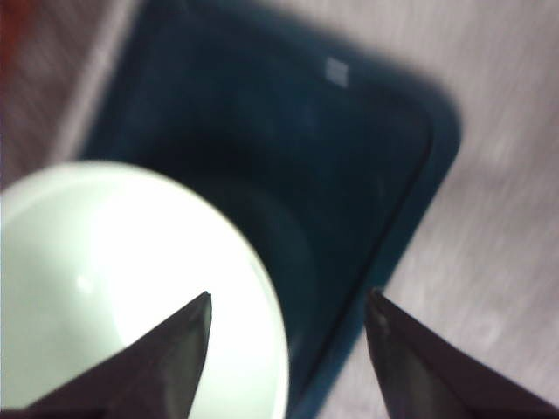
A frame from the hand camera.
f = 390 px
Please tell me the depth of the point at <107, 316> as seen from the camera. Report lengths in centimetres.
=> 18.8 cm
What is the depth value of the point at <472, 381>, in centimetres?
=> 7.5 cm
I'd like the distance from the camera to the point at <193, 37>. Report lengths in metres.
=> 0.186 m
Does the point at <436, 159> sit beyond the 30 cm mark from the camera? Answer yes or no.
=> no
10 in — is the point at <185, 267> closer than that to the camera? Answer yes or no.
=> yes
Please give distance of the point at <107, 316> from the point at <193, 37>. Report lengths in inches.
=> 5.4 in
